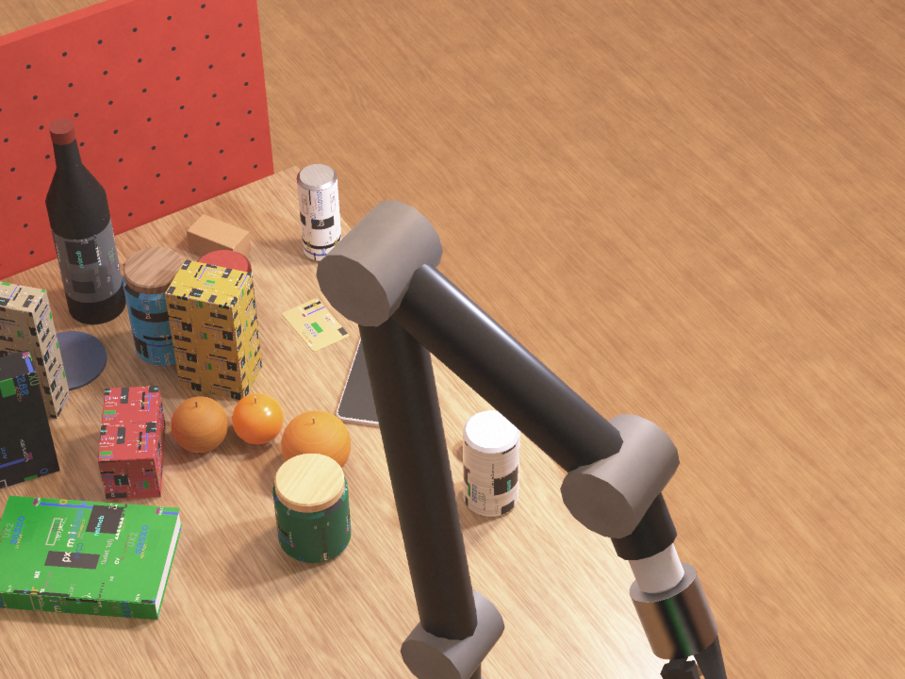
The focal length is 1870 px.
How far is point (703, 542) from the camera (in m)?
3.361
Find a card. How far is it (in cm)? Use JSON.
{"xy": [315, 324], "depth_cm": 245.6}
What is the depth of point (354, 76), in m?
4.340
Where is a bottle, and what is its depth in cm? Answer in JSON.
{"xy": [83, 234], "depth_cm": 235.1}
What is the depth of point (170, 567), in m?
2.175
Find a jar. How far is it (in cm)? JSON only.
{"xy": [312, 508], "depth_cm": 210.8}
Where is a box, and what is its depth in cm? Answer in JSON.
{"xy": [217, 237], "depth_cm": 252.8}
